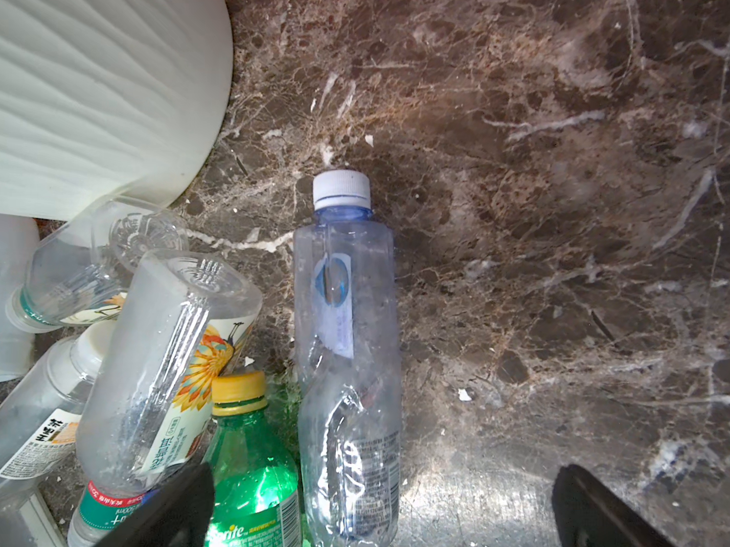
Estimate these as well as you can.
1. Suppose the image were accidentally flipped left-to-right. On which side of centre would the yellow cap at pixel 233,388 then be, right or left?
right
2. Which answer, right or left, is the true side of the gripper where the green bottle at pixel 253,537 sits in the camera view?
left
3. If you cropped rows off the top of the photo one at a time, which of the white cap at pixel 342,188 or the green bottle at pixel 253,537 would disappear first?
the white cap
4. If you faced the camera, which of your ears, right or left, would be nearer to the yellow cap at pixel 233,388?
right
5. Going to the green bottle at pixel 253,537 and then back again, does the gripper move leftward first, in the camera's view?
yes
